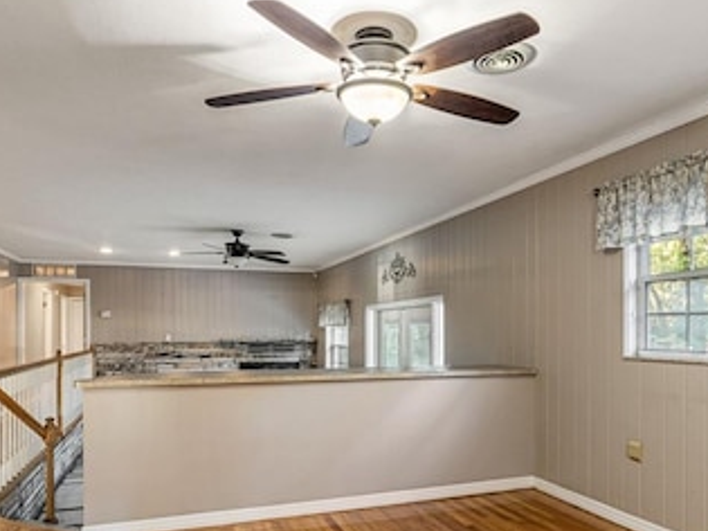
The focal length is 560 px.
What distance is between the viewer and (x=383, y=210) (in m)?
5.57

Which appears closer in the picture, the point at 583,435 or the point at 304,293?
the point at 583,435

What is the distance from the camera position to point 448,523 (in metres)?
3.41

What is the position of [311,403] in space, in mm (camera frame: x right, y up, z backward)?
(-286, -971, -3784)

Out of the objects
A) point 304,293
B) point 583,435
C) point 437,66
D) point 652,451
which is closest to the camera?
point 437,66

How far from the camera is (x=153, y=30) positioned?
2.37 m

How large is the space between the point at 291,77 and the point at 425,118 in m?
0.87

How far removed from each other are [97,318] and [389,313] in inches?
193

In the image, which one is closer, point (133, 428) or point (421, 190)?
point (133, 428)

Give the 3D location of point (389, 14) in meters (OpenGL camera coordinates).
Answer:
(0.14, 0.89, -2.18)

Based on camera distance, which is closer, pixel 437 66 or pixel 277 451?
pixel 437 66

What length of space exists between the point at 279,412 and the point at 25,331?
22.1 feet

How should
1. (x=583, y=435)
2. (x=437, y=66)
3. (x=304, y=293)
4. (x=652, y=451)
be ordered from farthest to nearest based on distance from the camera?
(x=304, y=293) → (x=583, y=435) → (x=652, y=451) → (x=437, y=66)

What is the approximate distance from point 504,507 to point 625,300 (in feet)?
5.36

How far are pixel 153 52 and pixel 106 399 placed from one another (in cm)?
200

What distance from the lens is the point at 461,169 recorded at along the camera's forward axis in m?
4.23

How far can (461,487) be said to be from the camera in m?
4.01

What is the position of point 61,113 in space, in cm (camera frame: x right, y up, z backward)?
(-154, 77, -321)

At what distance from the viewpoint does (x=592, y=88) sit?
9.33 ft

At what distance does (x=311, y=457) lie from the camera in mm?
3727

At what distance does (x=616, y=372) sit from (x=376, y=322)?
4.36 meters

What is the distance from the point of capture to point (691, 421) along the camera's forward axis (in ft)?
9.59

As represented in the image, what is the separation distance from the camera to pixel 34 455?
5055 millimetres
